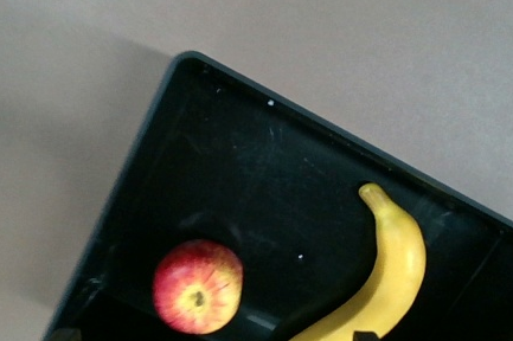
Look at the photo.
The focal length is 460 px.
[request] The apple is the target. Which way does the banana have to move in the image to reach it, right or left?
[reply] left
[request] Does the apple have a width below 5 inches? Answer yes or no.
[reply] Yes
